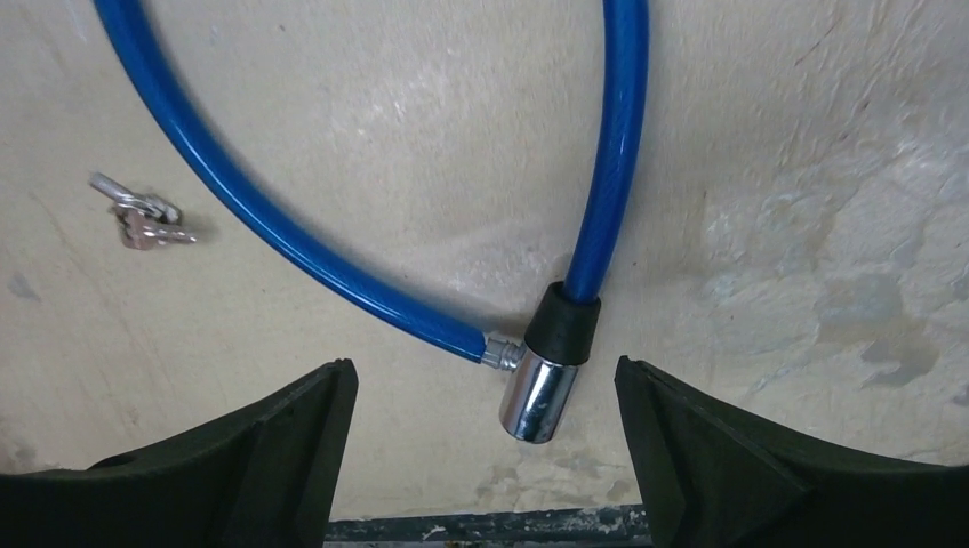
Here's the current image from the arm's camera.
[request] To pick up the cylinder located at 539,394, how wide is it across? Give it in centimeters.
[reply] 2.2cm
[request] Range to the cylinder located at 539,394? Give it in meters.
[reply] 0.179m
